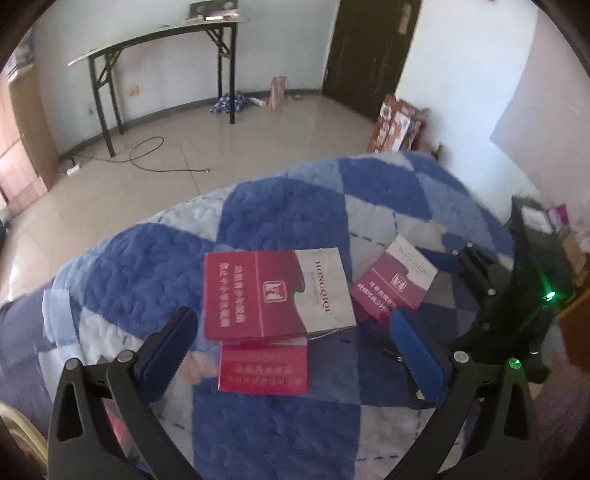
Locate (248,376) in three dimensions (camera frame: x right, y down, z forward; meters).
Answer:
(-0.030, 0.092, 0.137)

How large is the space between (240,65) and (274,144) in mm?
1023

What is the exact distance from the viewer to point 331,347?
0.581ft

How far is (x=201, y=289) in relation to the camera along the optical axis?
18.6cm

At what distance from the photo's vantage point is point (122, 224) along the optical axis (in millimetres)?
863

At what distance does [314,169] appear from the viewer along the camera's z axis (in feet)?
0.957

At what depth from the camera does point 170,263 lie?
19.2 centimetres

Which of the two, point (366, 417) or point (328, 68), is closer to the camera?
point (366, 417)

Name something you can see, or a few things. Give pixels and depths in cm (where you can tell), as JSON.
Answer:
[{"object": "stacked carton", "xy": [275, 294]}, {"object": "red pack", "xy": [263, 369], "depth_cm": 14.0}]

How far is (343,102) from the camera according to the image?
1.977 meters

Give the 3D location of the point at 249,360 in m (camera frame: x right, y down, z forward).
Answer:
(-0.030, 0.082, 0.143)

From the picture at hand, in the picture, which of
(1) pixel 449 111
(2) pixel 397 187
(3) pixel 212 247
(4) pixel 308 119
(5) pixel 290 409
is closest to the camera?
(5) pixel 290 409

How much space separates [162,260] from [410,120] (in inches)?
53.09

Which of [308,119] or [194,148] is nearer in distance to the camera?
[194,148]

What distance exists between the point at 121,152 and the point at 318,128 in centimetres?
150.7

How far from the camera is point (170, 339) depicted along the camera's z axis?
0.079 meters

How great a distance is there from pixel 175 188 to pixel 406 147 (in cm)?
136.2

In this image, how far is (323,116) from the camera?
70.90 inches
